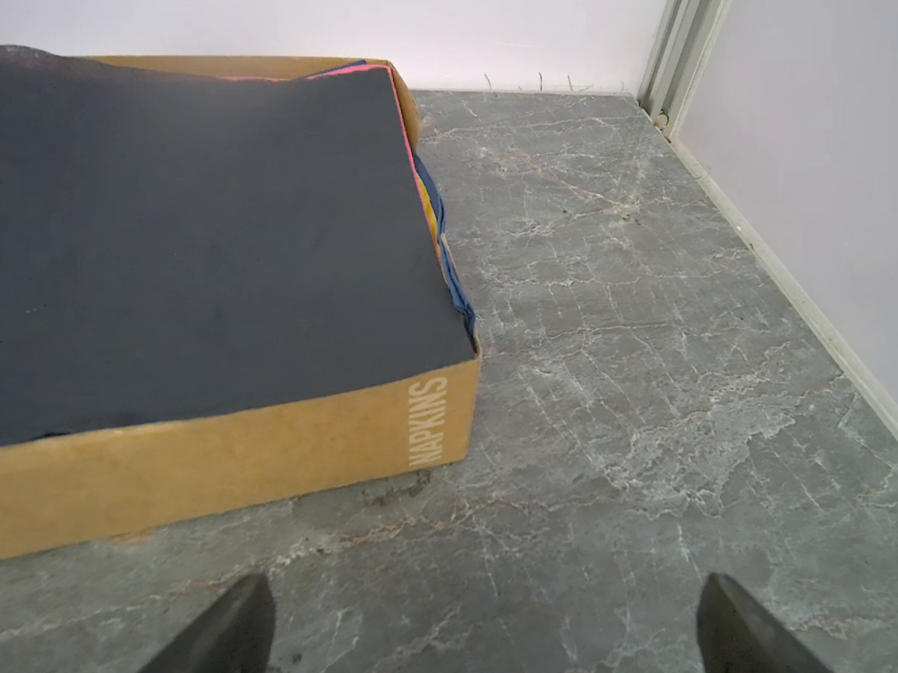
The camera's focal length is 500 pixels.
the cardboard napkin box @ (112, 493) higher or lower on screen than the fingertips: Higher
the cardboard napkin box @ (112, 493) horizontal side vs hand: Left
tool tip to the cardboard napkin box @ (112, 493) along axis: 4.6 centimetres
